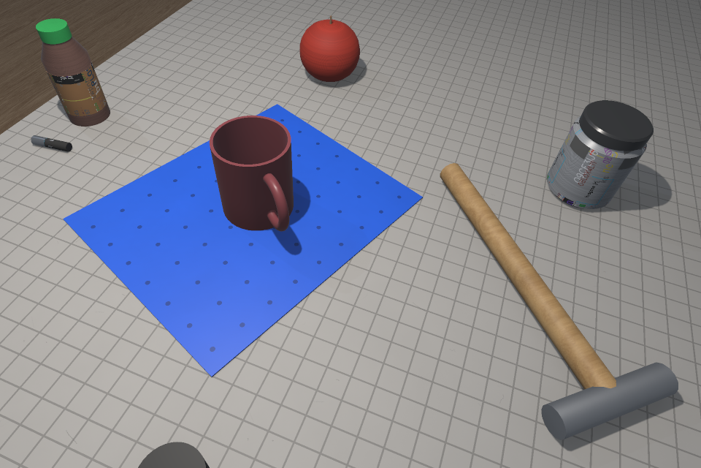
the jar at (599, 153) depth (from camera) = 47.0 centimetres
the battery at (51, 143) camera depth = 53.1 centimetres
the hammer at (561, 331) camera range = 40.0 centimetres
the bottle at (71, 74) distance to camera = 51.7 centimetres
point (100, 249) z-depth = 45.0 centimetres
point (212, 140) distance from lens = 43.2 centimetres
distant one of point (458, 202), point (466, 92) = point (466, 92)
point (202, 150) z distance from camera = 55.1 centimetres
